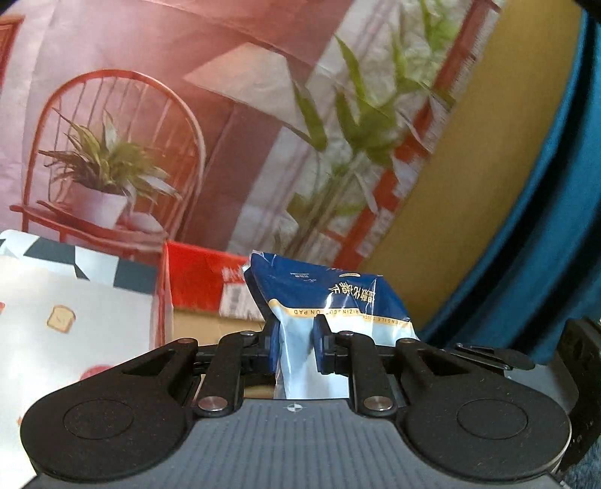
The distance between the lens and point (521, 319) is 473 mm.
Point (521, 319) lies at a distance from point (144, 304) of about 762 mm.
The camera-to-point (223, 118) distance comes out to 487 mm.
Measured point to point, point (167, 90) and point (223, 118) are 126 mm apart.
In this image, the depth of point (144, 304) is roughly 397 mm.
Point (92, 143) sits 420 mm from the camera.
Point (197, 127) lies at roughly 482 mm from the camera.
